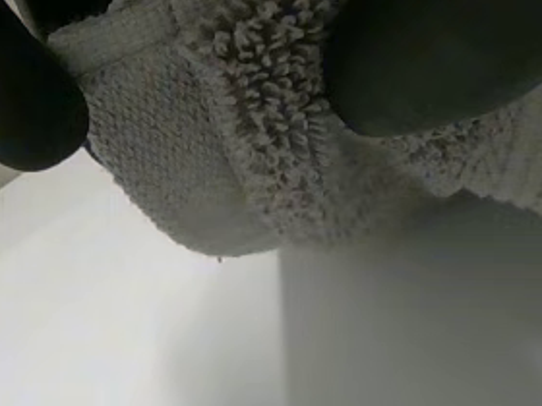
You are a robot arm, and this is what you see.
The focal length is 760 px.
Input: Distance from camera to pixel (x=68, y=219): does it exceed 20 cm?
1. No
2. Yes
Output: 2. Yes
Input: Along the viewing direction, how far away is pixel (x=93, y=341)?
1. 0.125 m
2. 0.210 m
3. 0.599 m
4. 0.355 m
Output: 4. 0.355 m
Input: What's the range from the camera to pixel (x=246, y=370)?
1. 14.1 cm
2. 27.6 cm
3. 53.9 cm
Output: 2. 27.6 cm
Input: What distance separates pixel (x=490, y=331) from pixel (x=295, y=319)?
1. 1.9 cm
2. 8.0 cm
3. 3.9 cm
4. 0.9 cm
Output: 2. 8.0 cm
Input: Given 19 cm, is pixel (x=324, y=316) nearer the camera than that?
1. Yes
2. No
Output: 2. No
